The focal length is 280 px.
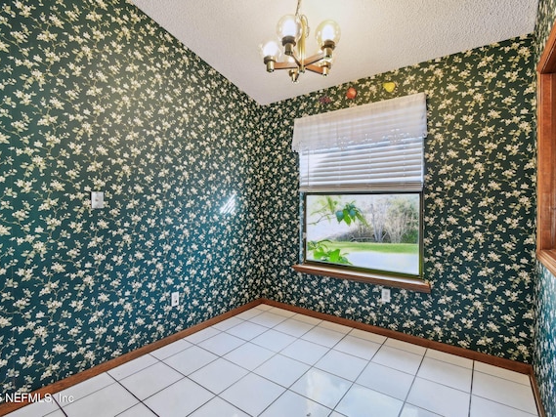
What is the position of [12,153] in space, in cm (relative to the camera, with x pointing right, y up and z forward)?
(-161, 33, 168)

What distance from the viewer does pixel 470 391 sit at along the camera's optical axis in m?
1.85

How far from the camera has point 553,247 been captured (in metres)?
1.74

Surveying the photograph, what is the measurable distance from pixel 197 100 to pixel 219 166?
2.30ft

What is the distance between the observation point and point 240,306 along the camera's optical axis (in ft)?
10.7

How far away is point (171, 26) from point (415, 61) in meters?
2.22

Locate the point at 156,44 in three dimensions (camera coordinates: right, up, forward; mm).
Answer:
(-1084, 1469, 2475)

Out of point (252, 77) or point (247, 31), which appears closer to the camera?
point (247, 31)

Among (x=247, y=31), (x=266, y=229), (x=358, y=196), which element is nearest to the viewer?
(x=247, y=31)

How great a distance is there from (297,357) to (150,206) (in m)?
1.78

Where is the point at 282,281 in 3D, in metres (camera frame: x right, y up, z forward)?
(0.06, -0.89, 3.34)

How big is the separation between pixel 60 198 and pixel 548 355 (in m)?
3.15

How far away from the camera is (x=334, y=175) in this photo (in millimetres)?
2981

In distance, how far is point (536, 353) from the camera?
6.22 ft

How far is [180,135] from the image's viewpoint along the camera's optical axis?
265 centimetres

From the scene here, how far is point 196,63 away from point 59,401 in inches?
116

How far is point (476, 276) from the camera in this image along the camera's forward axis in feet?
7.35

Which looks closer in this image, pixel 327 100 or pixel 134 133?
pixel 134 133

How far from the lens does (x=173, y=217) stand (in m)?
2.59

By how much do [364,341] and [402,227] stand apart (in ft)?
3.70

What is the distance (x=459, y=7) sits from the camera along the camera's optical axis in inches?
77.3

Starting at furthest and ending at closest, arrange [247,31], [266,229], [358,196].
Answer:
[266,229]
[358,196]
[247,31]

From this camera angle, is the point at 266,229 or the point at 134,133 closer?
the point at 134,133
